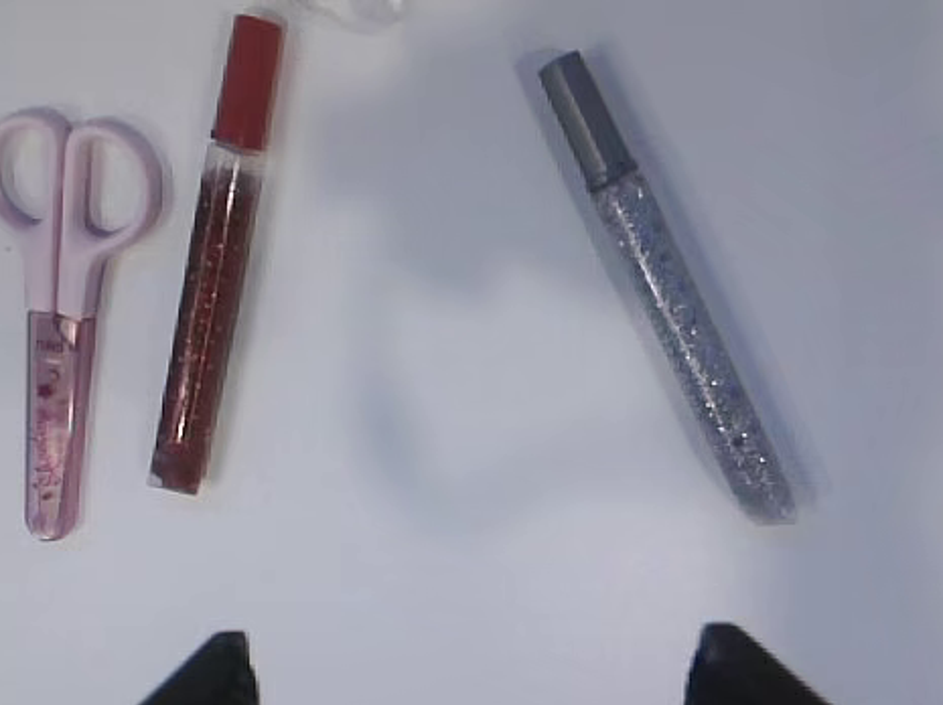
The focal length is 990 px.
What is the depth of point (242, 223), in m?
0.27
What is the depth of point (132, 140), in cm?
27.5
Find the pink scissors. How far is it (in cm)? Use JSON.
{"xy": [67, 252], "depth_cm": 28.0}
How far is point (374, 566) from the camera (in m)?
0.29
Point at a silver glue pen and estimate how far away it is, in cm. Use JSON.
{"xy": [629, 213], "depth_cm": 24.7}
